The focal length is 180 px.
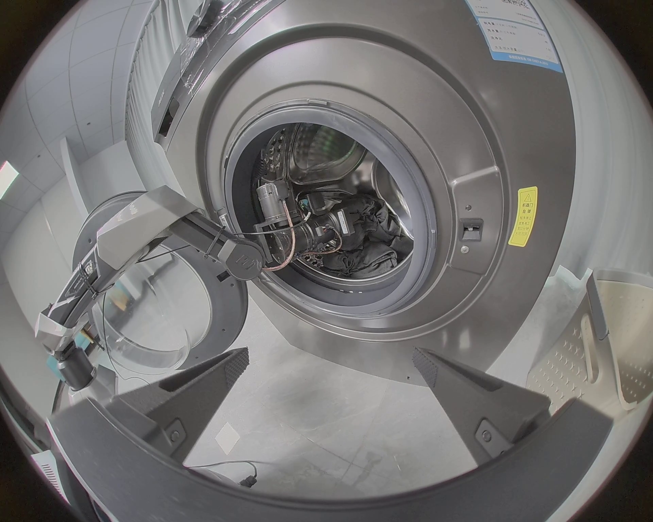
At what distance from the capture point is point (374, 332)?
31.0 cm

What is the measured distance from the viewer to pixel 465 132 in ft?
0.30

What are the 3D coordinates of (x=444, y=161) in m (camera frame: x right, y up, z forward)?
(0.095, 0.081, 0.115)

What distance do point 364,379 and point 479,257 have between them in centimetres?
48.5

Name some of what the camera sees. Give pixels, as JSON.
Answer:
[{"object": "basket", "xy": [612, 353]}]

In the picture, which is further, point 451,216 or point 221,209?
point 221,209

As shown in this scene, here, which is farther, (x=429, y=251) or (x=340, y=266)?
(x=340, y=266)

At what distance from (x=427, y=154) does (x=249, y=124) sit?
0.626 ft

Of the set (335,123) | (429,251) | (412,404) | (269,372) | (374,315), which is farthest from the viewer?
(269,372)

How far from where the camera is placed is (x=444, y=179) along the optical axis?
0.405 feet

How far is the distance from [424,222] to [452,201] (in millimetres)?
32

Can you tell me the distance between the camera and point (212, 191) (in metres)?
0.28

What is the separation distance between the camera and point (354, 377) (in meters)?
0.48

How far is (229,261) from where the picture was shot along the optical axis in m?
0.21

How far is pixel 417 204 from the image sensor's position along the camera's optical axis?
0.14 m

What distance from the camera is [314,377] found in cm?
51.6

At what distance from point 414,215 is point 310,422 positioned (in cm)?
58.0

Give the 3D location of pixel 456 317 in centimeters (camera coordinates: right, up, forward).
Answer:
(17.1, -7.4, 19.3)
